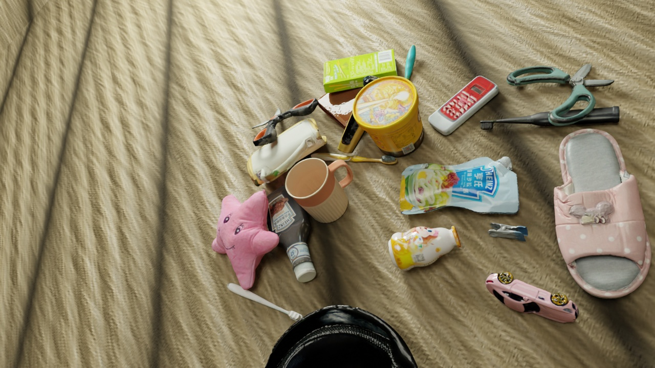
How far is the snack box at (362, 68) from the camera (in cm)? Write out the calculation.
Edge pixels: (323, 78), (396, 65)
Actual size across the line of sight ≈ 15.9 cm
Apparent size = √((396 − 323)² + (78 − 65)²) = 74 px
Focal length ≈ 470 px
Depth = focal length × actual size ÷ apparent size = 470 × 15.9 ÷ 74 = 101.0 cm
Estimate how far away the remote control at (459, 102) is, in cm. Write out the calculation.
Edge pixels: (434, 129), (491, 81)
Actual size across the line of sight ≈ 14.0 cm
Apparent size = √((491 − 434)² + (129 − 81)²) = 75 px
Depth = focal length × actual size ÷ apparent size = 470 × 14.0 ÷ 75 = 87.7 cm
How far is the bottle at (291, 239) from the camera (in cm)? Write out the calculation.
Edge pixels: (271, 192), (316, 275)
Actual size across the line of sight ≈ 17.8 cm
Apparent size = √((316 − 271)² + (275 − 192)²) = 94 px
Depth = focal length × actual size ÷ apparent size = 470 × 17.8 ÷ 94 = 89.0 cm
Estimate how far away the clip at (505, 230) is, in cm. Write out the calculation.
Edge pixels: (489, 229), (527, 235)
Actual size across the line of sight ≈ 6.0 cm
Apparent size = √((527 − 489)² + (235 − 229)²) = 38 px
Depth = focal length × actual size ÷ apparent size = 470 × 6.0 ÷ 38 = 74.2 cm
